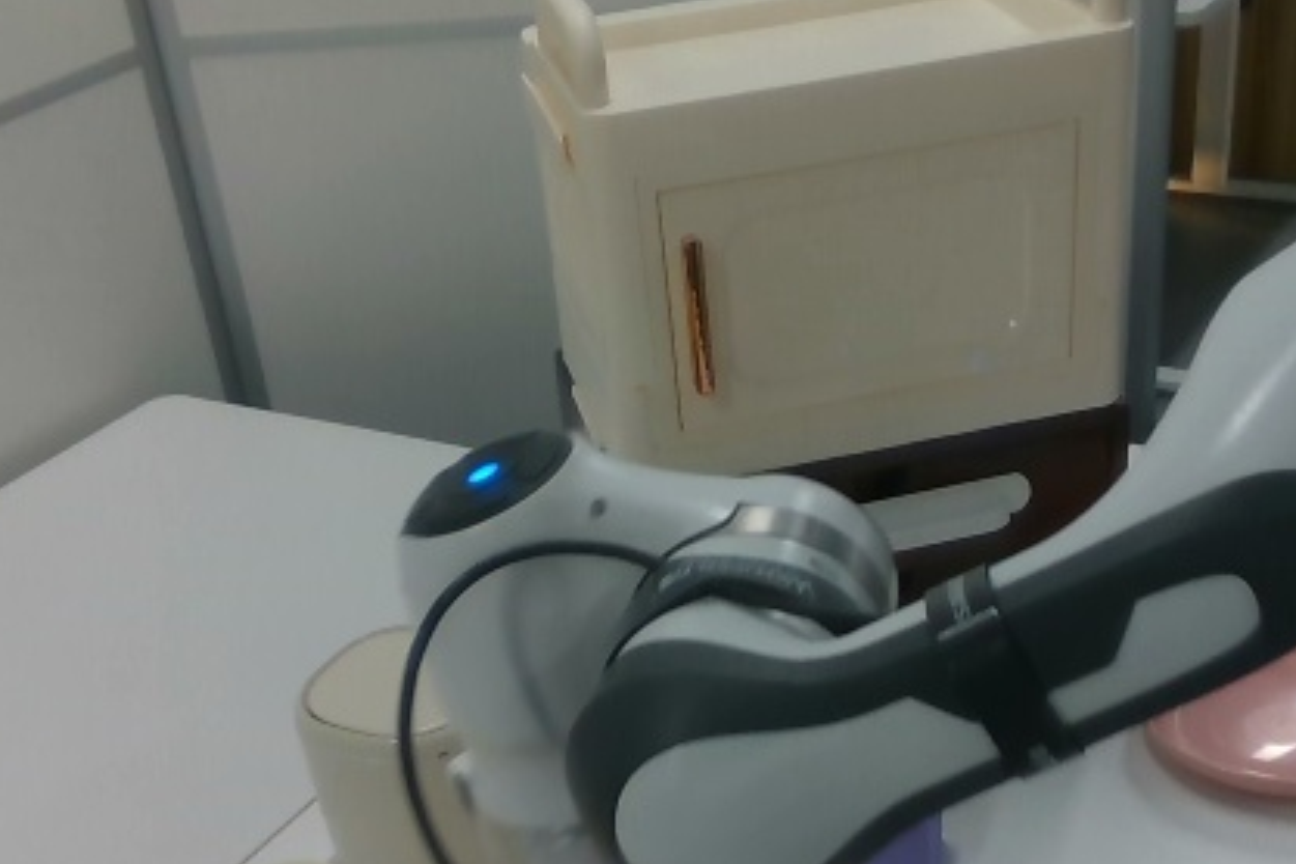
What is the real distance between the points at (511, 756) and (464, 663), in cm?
4.4
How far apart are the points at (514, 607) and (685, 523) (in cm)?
6.6
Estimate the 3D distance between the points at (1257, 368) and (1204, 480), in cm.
4.1
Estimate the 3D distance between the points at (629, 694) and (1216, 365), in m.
0.206
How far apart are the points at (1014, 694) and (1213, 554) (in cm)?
7.1
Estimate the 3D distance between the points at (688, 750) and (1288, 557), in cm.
18.5
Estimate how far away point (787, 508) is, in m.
0.669
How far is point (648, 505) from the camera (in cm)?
66.3
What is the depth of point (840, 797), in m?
0.582
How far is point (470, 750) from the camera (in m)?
0.711
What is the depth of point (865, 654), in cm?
57.5
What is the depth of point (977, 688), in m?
0.565
